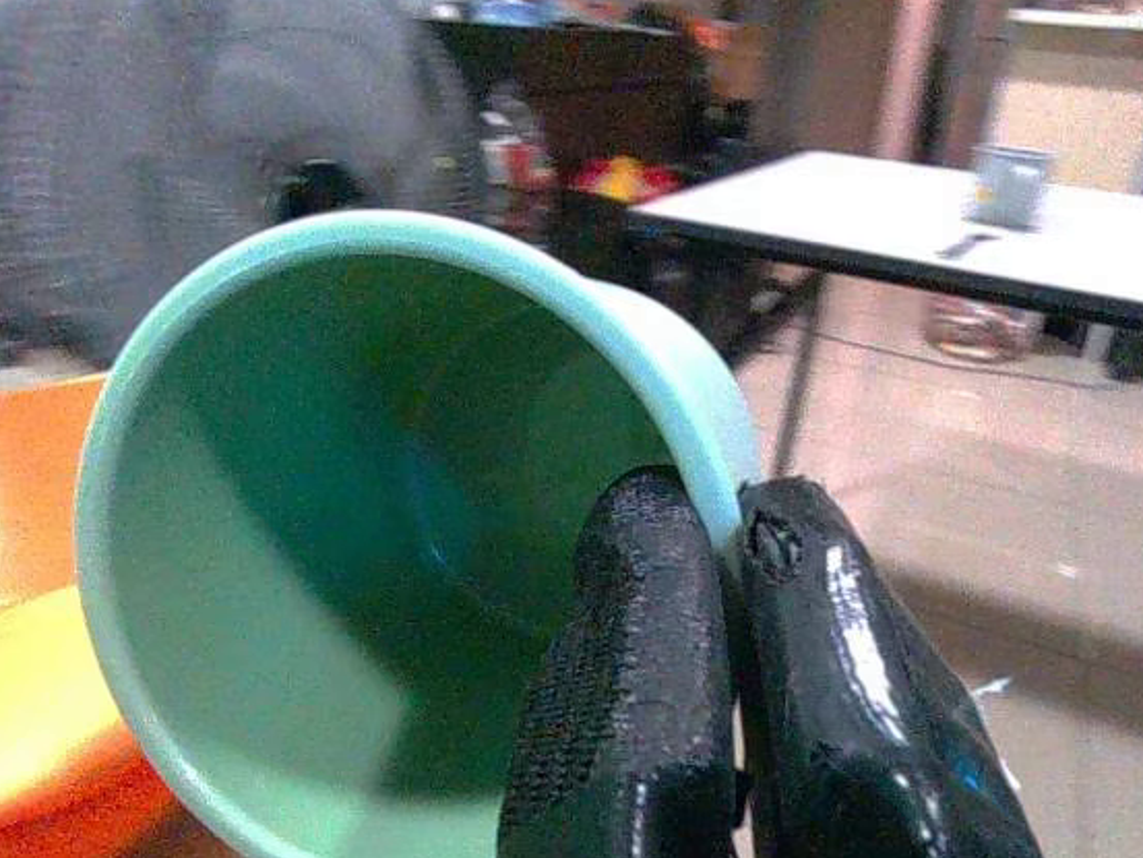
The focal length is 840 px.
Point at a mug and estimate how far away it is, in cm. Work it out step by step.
Location: (1009, 172)
Edge pixels: (976, 183), (1041, 191)
Apparent size = √((1041 − 976)² + (191 − 183)²) = 65 px
True size ≈ 7.0 cm
Distance = focal length × true size / apparent size = 840 × 7.0 / 65 = 90.5 cm
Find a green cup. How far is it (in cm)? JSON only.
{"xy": [358, 439], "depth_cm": 14.0}
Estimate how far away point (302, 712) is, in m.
0.115
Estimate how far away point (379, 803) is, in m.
0.109
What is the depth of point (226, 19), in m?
0.684
